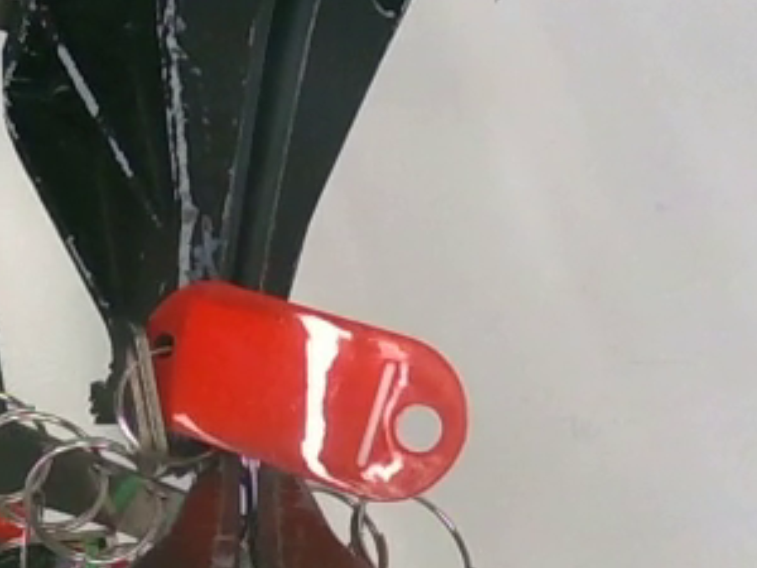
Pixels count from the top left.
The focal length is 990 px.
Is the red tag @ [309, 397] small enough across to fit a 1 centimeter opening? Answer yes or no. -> No.
